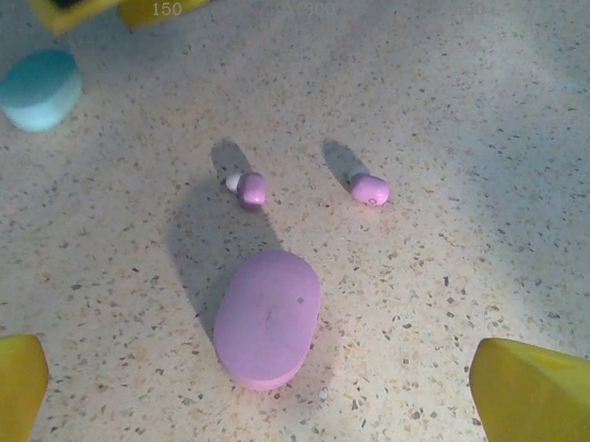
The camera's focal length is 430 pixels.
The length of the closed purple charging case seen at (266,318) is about 5.9 centimeters.
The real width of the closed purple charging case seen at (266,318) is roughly 4.1 centimeters.
